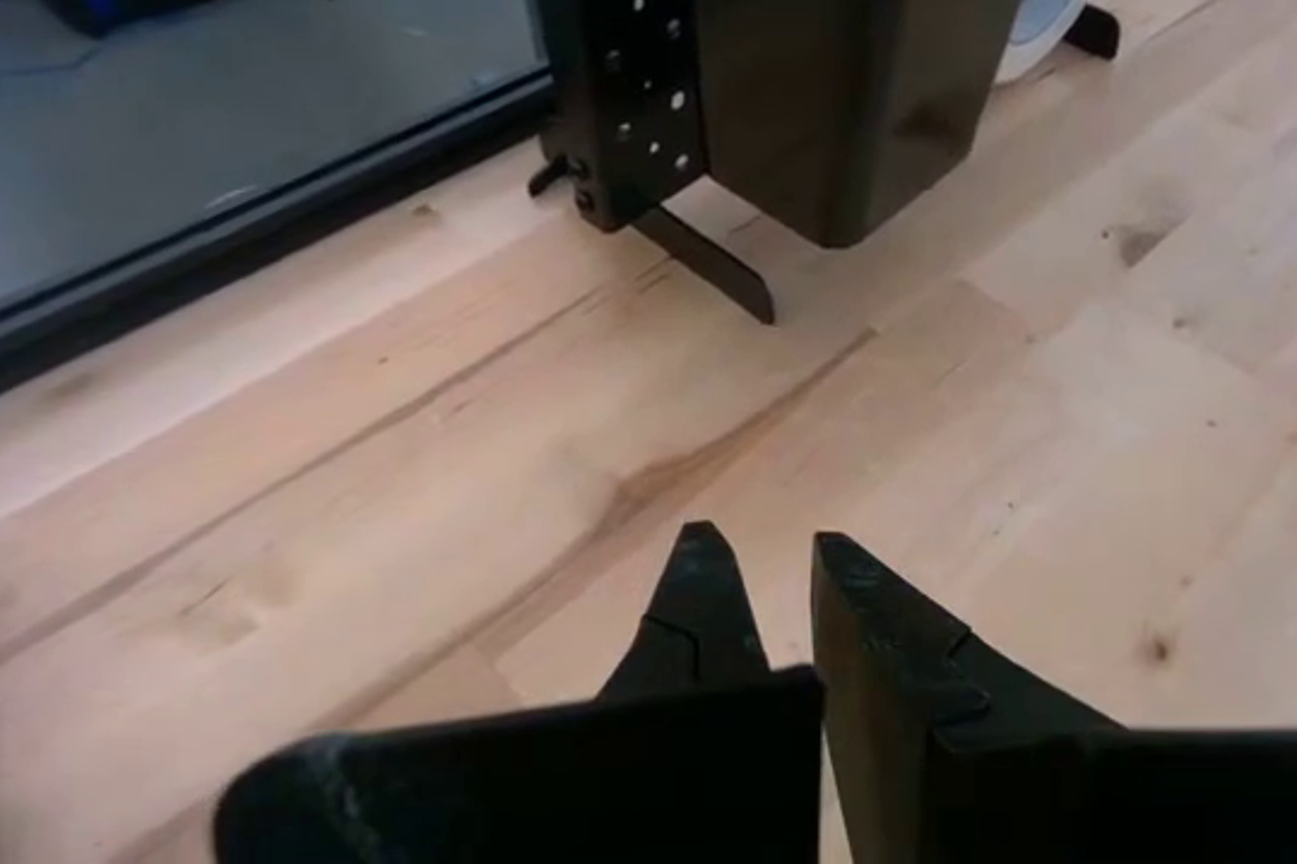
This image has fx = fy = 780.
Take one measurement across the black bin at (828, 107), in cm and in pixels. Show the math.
Physical size ≈ 8.7 cm
Edge pixels: (706, 122), (975, 122)
Size in pixels = 975 - 706 = 269 px
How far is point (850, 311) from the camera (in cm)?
29.9
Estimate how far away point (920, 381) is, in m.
0.281
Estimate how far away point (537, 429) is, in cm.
26.6
